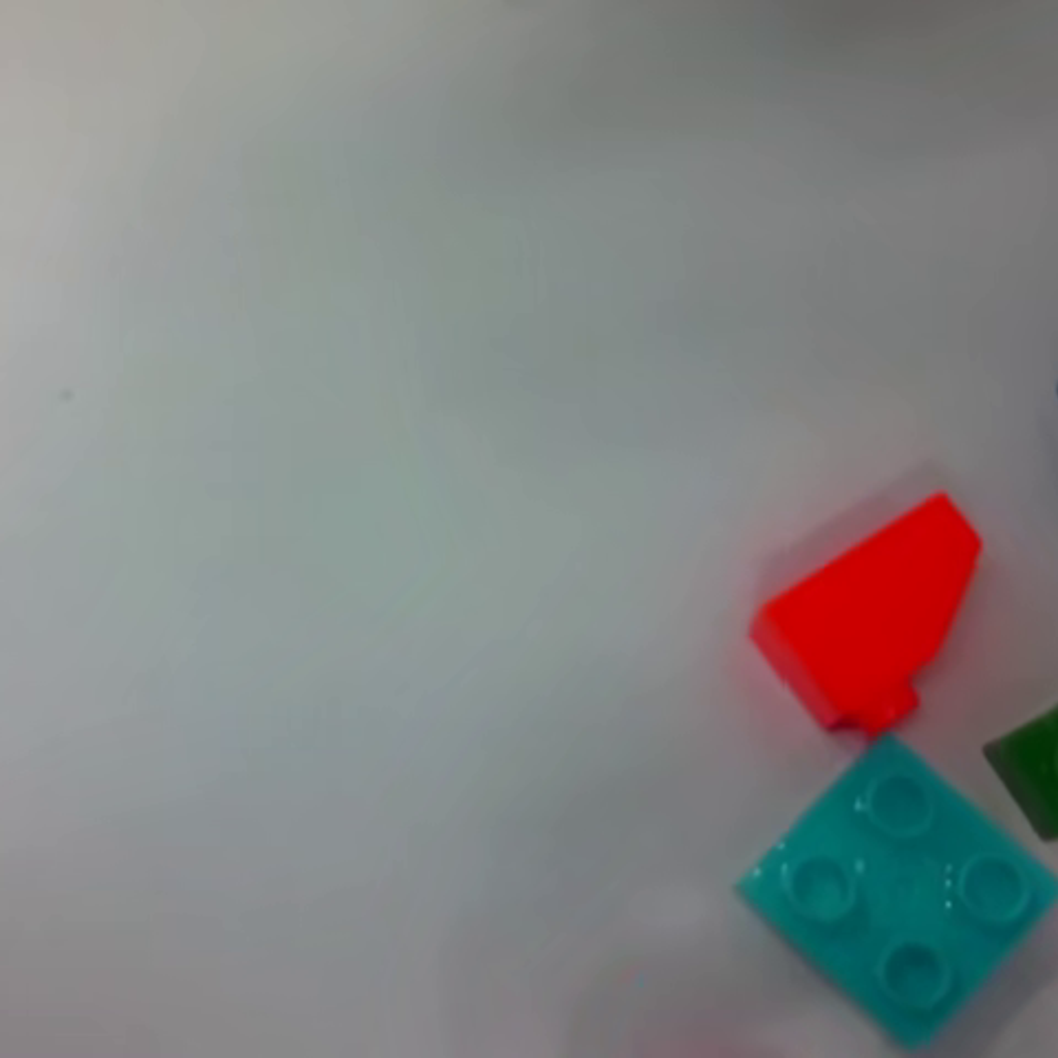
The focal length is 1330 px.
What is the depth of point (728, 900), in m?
0.192
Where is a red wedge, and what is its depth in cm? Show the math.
Position in the image: (869, 607)
Edges: (792, 687), (976, 569)
Size in the image = √((976 − 792)² + (687 − 569)²) = 219 px
Actual size ≈ 3.0 cm
Depth = focal length × actual size / size in the image = 1330 × 3.0 / 219 = 18.2 cm
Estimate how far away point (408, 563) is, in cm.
21.3
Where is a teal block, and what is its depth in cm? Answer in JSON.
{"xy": [902, 884], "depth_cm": 18.2}
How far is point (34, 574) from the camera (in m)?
0.223
